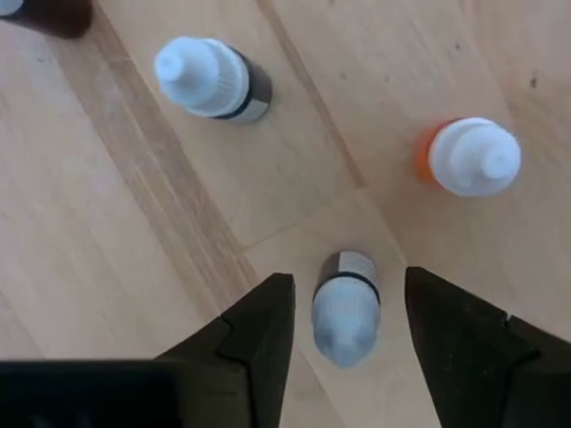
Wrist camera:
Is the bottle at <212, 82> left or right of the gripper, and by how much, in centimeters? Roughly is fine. 3 left
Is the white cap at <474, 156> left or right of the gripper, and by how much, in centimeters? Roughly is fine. 2 right
